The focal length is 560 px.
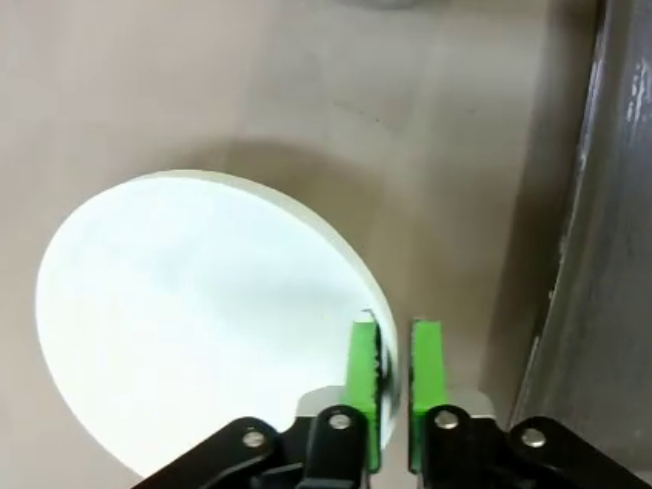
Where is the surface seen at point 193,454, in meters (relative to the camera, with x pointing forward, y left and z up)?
(0.097, 0.025, -0.039)

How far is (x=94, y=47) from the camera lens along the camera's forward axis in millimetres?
174

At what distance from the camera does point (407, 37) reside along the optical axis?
157 millimetres

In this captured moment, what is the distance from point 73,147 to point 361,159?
0.348 ft

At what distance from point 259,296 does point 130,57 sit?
3.58 inches

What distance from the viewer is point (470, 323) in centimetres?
18.6

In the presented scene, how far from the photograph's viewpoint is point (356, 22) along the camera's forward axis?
6.21 inches

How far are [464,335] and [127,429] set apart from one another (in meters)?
0.121

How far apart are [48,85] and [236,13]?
0.078 meters

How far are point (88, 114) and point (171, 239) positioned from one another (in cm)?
6.6

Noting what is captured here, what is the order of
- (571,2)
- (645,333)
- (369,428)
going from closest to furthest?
(369,428)
(571,2)
(645,333)

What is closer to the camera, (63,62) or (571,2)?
(571,2)

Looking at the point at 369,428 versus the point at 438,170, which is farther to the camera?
the point at 438,170

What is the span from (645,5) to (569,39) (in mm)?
27

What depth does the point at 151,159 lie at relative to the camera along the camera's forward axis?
0.609ft

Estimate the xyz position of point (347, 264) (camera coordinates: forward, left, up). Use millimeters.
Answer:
(142, -5, -5)

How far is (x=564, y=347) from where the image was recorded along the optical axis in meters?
0.182

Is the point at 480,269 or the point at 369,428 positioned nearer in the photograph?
the point at 369,428

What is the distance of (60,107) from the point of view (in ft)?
0.606

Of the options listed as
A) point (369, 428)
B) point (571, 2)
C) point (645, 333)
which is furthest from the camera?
point (645, 333)

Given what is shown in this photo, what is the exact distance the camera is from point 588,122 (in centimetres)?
15.1

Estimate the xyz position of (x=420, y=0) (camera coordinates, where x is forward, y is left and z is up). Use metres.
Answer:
(0.152, -0.027, 0.072)

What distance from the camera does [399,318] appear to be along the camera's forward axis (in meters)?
0.190
